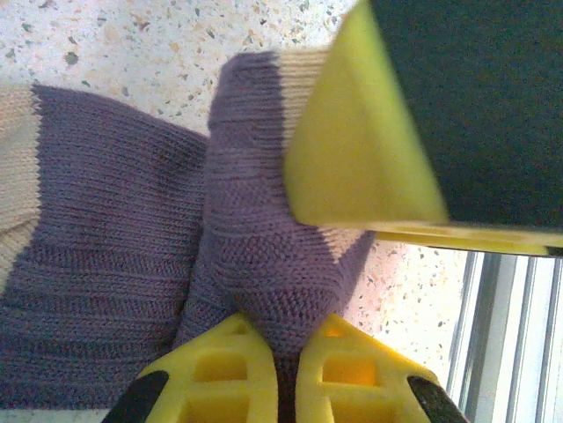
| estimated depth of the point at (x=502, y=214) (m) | 0.041 |
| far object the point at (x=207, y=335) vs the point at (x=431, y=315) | point at (x=431, y=315) |
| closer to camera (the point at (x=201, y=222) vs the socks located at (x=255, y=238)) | socks located at (x=255, y=238) |
